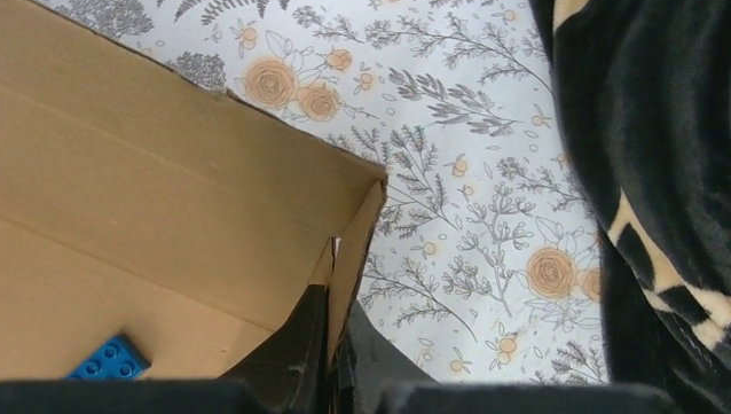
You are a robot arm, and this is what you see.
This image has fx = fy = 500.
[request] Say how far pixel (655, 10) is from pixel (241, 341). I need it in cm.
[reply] 37.2 cm.
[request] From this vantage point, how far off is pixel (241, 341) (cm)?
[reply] 35.1 cm.
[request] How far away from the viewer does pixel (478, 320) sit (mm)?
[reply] 378 mm.
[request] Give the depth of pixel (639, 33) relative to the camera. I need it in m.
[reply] 0.366 m.
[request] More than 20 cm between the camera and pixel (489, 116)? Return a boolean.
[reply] True
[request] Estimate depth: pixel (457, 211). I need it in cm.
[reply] 38.9 cm.
